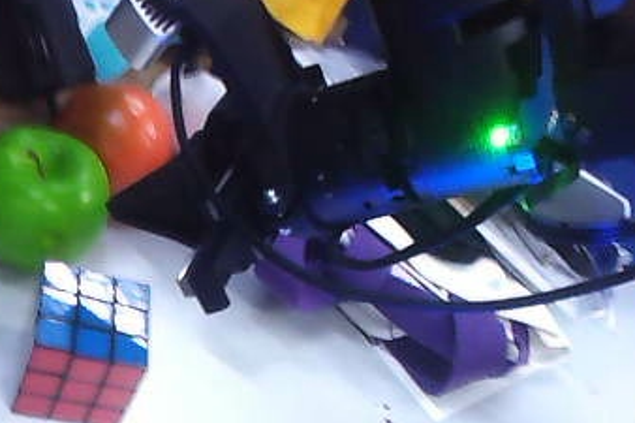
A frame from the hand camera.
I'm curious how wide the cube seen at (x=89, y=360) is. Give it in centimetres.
~5.5 centimetres
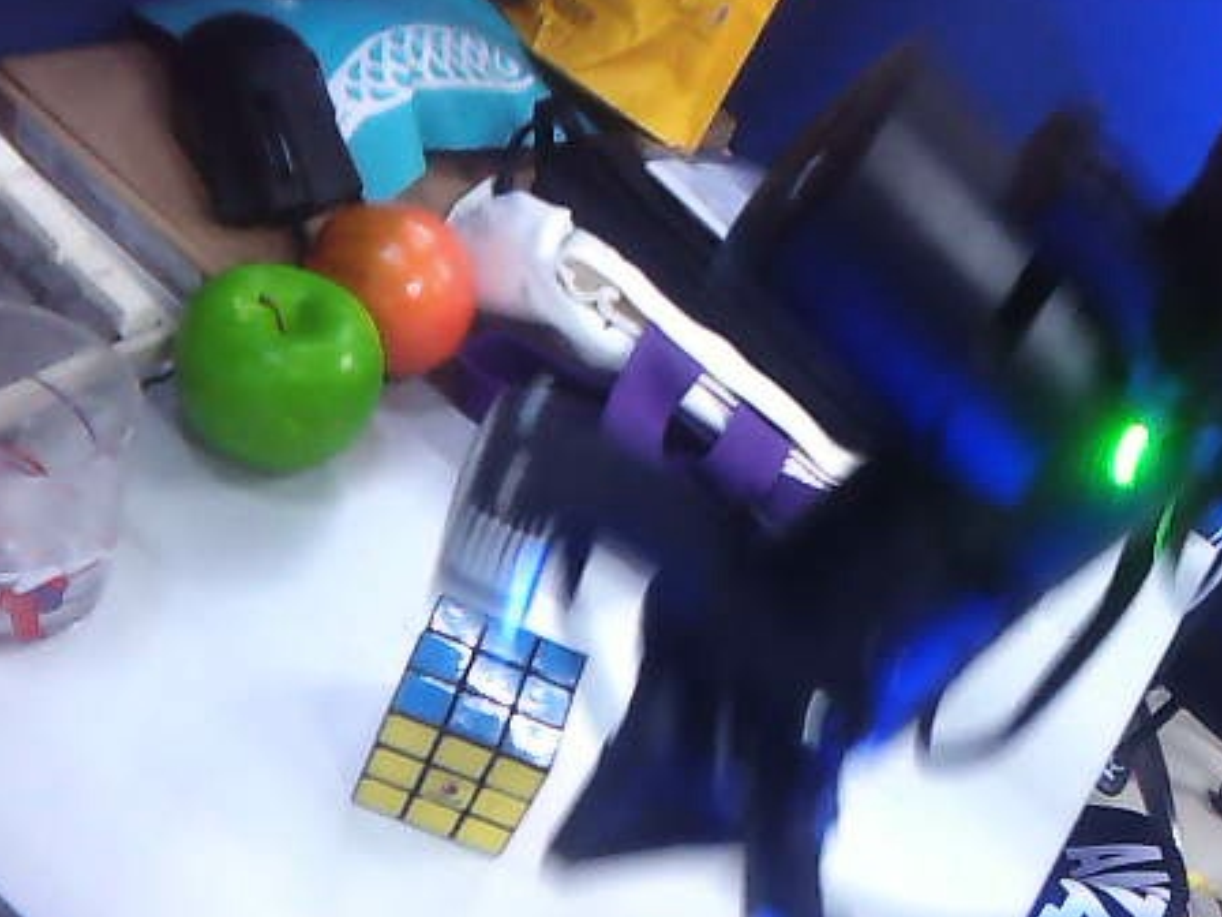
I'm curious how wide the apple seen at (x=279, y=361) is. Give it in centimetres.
~7.6 centimetres
